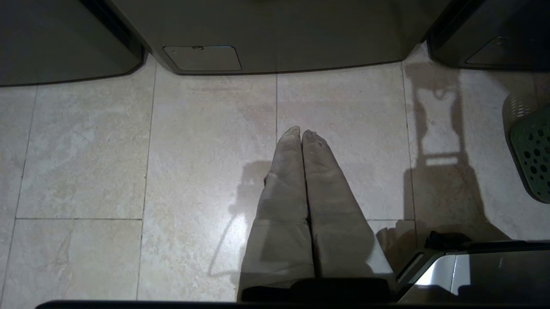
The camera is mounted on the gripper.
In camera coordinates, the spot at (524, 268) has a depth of 41.9 cm.
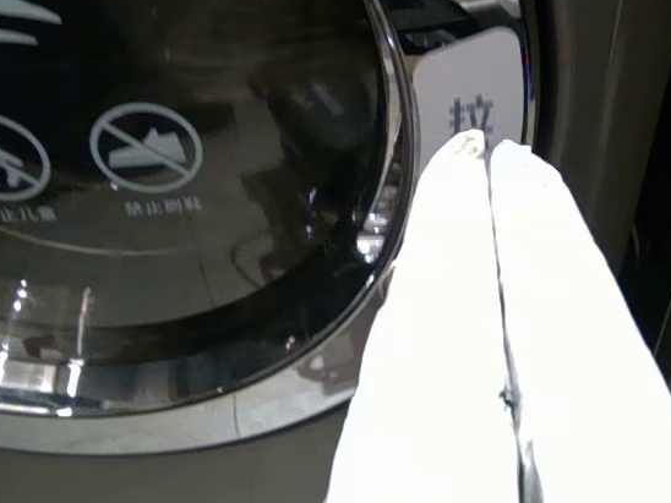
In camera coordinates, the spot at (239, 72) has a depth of 36.9 cm.
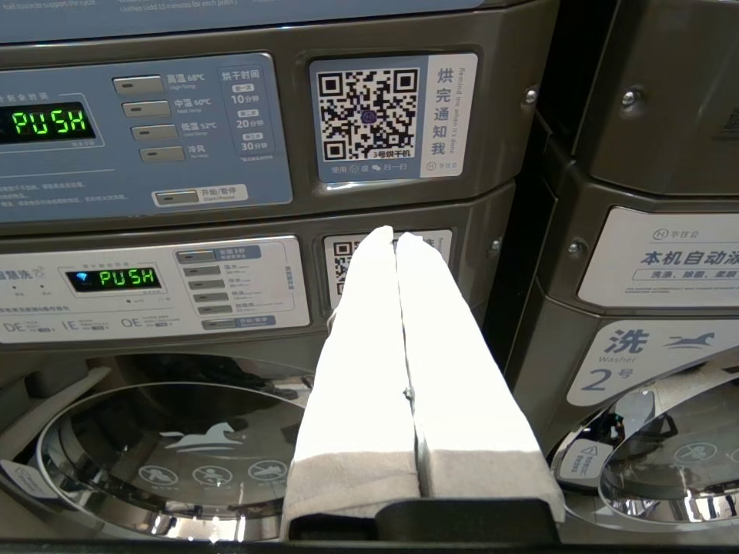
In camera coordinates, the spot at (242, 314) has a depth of 42.4 cm.
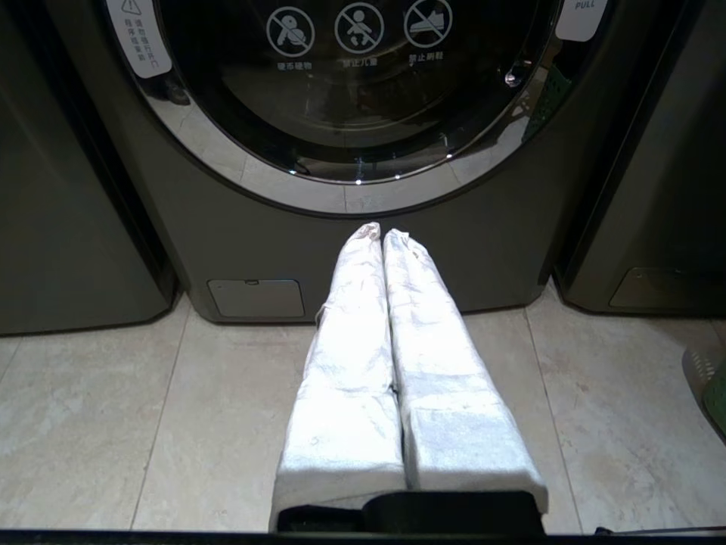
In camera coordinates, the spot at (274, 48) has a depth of 54.0 cm.
